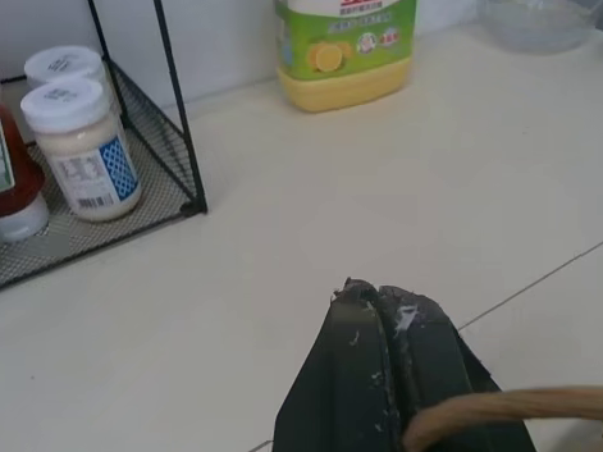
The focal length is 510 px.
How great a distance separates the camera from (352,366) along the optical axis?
6.6cm

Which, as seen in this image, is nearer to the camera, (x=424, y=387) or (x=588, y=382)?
(x=424, y=387)

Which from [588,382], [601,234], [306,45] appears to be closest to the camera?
[588,382]

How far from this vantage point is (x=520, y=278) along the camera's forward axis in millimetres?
365

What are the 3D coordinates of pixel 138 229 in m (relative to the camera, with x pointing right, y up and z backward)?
(-0.135, -0.004, -0.431)

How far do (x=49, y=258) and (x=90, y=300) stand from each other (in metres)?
0.064

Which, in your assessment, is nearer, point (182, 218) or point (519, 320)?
point (519, 320)

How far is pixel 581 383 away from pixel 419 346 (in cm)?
28.7

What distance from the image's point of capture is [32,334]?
358mm

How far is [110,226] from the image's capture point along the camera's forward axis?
1.446ft

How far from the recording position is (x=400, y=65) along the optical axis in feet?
1.873

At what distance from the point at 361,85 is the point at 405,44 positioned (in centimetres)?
6.5

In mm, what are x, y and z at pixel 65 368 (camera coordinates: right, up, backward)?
(-154, -94, -335)

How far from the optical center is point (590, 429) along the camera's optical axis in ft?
0.817

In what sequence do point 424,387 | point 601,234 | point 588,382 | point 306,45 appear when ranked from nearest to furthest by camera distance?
point 424,387 < point 588,382 < point 601,234 < point 306,45

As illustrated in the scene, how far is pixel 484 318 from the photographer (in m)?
0.340

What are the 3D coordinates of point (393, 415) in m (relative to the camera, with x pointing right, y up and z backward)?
(0.011, -0.023, -0.061)

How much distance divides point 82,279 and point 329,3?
1.091 feet

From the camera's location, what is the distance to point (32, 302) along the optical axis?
15.02 inches

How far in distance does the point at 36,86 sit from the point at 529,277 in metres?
0.418

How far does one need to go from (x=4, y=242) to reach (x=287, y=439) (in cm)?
43.8

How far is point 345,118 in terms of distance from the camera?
56.5cm
